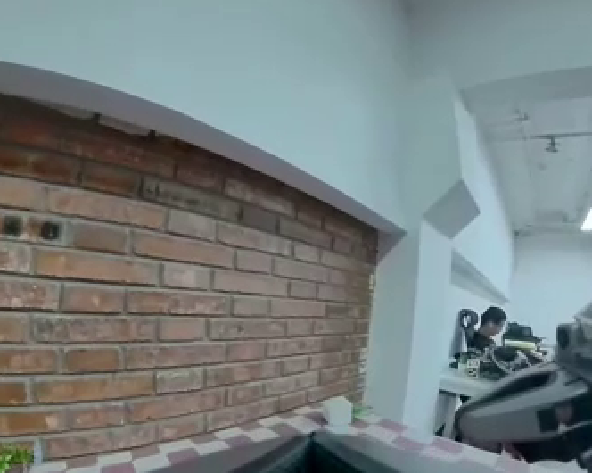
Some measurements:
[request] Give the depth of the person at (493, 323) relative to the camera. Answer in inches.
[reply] The camera is 69.0 in from the person at (493, 323).
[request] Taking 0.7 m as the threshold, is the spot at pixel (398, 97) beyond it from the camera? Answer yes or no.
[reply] yes
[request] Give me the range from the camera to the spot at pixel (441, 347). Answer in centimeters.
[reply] 110.6 cm or so.
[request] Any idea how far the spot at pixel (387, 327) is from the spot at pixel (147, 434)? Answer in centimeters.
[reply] Best guess: 90.2 cm.
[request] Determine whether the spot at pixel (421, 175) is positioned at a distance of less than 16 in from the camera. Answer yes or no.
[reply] no
